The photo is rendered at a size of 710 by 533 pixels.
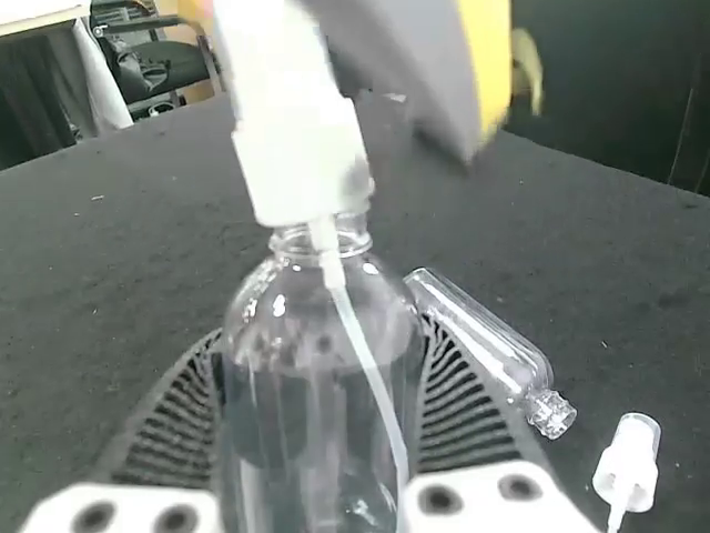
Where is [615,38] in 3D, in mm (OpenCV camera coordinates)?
(374, -310, 708)

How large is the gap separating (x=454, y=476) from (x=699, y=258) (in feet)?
1.14

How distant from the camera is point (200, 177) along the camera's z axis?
1.581 feet

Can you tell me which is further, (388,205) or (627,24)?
(627,24)

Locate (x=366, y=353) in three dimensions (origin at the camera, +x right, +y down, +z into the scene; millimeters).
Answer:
(4, 19, 101)

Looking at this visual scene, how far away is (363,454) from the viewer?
0.11m

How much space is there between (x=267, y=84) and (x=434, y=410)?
0.217 ft

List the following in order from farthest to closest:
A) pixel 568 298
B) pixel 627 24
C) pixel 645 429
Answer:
pixel 627 24
pixel 568 298
pixel 645 429

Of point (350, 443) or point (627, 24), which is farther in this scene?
point (627, 24)

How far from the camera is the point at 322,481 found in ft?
0.35

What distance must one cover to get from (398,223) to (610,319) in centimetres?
16.3

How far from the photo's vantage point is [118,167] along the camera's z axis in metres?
0.51

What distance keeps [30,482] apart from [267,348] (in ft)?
0.73

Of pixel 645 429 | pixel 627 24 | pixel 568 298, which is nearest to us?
pixel 645 429

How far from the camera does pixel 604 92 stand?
0.76 meters

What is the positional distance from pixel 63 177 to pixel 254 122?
501 mm

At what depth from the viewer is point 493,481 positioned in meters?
0.08

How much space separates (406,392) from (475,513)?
0.03 metres

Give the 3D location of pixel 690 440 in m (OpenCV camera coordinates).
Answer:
(0.165, 0.087, 0.243)

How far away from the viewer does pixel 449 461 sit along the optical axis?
0.281 feet

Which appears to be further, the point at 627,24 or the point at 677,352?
the point at 627,24

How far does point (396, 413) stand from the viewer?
0.349ft

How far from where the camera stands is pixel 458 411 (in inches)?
3.71
